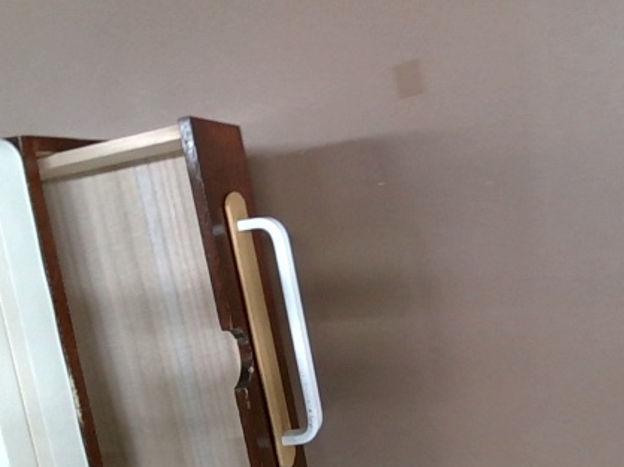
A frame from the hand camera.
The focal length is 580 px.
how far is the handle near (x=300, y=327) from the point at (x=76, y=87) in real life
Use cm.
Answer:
38 centimetres
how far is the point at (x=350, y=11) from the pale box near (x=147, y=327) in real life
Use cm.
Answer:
32 centimetres
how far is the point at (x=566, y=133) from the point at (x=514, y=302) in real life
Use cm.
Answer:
15 centimetres
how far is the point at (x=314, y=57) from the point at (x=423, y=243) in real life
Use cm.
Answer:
19 centimetres
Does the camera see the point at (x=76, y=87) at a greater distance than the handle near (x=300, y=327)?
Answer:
yes
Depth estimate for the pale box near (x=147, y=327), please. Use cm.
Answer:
45 centimetres
